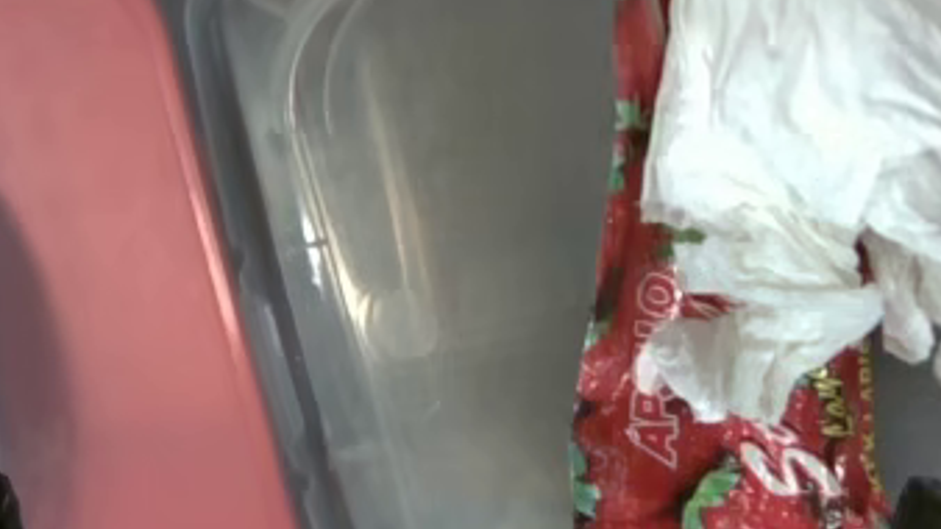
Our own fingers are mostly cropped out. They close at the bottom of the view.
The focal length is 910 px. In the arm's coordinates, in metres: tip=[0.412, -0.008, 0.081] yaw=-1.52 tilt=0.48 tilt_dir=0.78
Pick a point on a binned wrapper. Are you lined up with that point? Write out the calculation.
Binned wrapper: pixel (741, 483)
Where the gripper would land: (583, 353)
Error right in the picture ≈ 0.028 m
Error up in the picture ≈ -0.020 m
Picture right, in the arm's axes = (cos(yaw), sin(yaw)) = (cos(-1.52), sin(-1.52)) = (0.051, -0.999)
Picture up, in the arm's axes = (-sin(yaw), cos(yaw)) = (0.999, 0.051)
Move = error right × picture right + error up × picture up = 0.028 × (0.051, -0.999) + (-0.020) × (0.999, 0.051) = (-0.019, -0.029) m
New position = tip + move = (0.412, -0.008) + (-0.019, -0.029) = (0.393, -0.037) m
Distance to move = √((-0.019)² + (-0.029)²) = 0.035 m
Lined up (within 0.02 m)? 0.035 ≥ 0.02, so no
